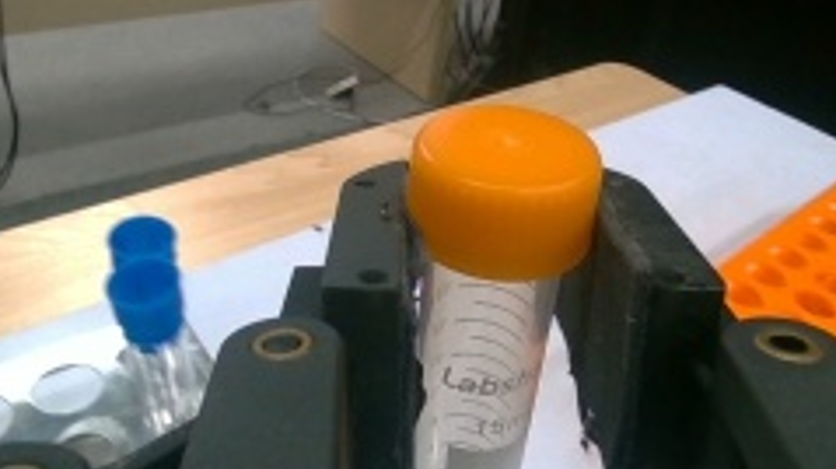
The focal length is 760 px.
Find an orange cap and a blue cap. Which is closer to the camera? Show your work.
Orange cap: pixel (477, 180), depth ≈ 8.7 cm
Blue cap: pixel (145, 285), depth ≈ 17.1 cm
Compare the depths: 8.7 < 17.1
Closer: orange cap
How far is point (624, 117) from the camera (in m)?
0.600
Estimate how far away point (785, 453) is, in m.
0.060
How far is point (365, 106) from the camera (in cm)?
200.3
